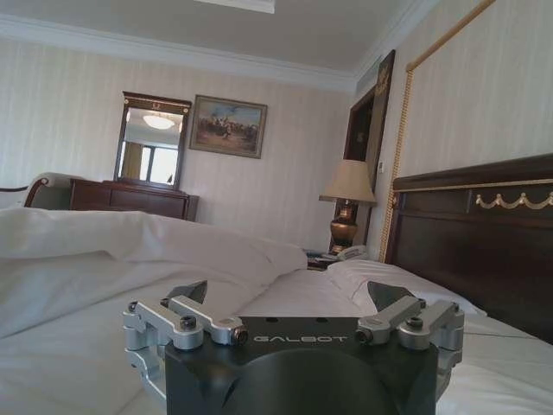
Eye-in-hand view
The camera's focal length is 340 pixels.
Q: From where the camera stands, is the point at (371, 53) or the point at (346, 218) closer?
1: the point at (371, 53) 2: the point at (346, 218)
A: 2
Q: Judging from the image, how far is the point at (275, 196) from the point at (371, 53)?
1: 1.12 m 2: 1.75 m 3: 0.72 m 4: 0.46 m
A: 2
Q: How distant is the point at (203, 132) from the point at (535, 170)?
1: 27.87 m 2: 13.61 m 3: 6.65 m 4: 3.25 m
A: 4
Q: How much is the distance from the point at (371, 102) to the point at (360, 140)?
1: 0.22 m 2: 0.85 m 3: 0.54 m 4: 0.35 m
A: 3
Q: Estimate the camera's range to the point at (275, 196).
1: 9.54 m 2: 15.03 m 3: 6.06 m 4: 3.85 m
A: 4
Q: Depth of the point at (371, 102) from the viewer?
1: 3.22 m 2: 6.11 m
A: 1
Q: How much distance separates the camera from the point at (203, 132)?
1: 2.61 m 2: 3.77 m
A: 2
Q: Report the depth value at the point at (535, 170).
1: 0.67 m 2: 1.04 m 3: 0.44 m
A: 2
